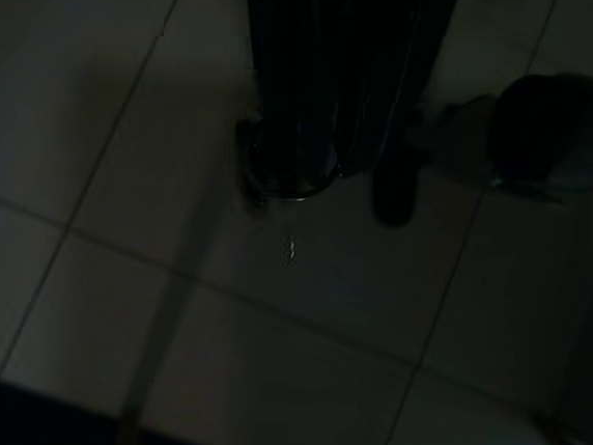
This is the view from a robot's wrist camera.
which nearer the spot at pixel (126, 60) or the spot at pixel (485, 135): spot at pixel (485, 135)
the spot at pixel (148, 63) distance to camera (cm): 62
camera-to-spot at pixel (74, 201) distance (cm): 60
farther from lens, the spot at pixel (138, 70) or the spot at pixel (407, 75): spot at pixel (138, 70)
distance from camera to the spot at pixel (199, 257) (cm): 63
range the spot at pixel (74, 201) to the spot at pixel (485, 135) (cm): 55
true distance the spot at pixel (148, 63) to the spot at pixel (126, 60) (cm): 3
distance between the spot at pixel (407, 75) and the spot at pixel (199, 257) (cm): 59
